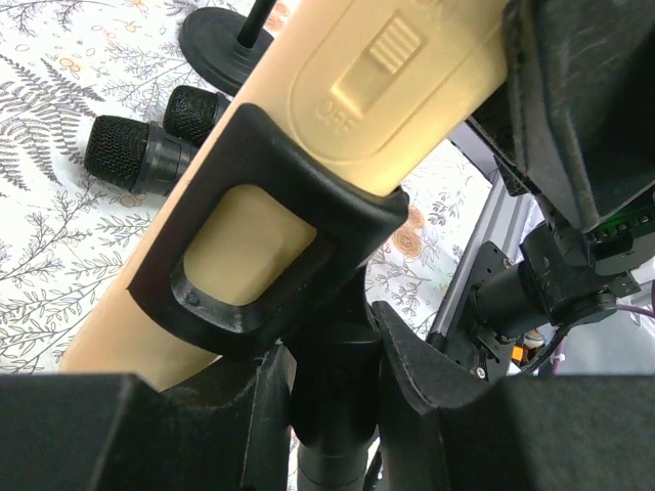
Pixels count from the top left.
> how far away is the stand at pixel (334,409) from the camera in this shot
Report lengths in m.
0.105 m
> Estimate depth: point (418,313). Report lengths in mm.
400 mm
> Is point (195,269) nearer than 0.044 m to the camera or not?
No
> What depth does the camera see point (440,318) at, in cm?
41.4 cm
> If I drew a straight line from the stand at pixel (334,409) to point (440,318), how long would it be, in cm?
32.8 cm
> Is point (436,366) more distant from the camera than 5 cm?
Yes
